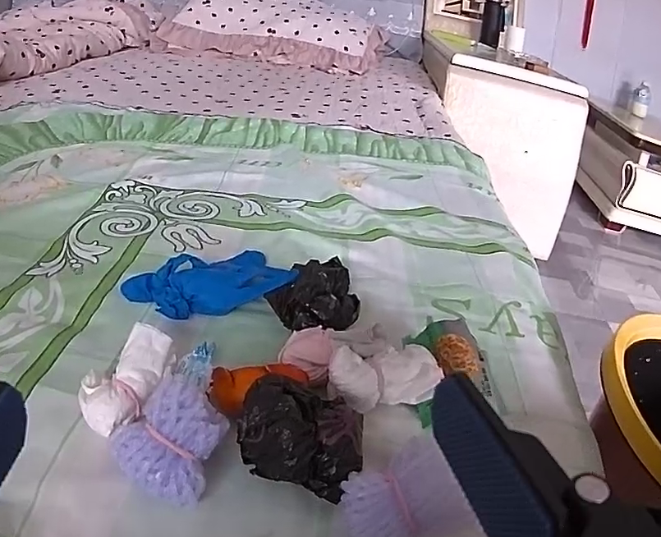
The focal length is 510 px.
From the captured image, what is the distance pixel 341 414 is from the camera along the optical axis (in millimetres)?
300

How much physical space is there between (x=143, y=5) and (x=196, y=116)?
1093 mm

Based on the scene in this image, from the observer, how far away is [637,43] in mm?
2160

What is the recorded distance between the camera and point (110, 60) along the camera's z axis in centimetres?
141.7

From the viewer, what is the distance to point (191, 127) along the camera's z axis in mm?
898

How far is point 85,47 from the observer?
1.43m

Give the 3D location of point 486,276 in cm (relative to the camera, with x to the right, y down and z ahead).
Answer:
(17.4, 1.0, 54.4)

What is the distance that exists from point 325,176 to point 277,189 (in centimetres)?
8.5

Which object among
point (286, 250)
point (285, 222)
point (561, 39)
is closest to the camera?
point (286, 250)

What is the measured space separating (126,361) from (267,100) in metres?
1.00

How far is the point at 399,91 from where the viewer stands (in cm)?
137.8

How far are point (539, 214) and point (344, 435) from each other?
1379 millimetres

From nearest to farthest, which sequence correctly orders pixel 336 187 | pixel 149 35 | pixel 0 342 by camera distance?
pixel 0 342 < pixel 336 187 < pixel 149 35

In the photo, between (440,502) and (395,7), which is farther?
(395,7)

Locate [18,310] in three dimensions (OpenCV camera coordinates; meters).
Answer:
(-0.274, 0.041, 0.387)

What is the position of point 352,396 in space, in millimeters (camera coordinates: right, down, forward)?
(17, 87, 342)

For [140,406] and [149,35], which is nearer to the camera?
[140,406]

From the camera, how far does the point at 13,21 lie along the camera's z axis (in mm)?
1424

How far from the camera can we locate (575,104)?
4.315ft

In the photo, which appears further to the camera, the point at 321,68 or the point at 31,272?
the point at 321,68

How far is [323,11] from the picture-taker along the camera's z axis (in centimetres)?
170.8

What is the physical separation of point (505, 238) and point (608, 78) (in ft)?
7.57

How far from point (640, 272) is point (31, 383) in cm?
203.4
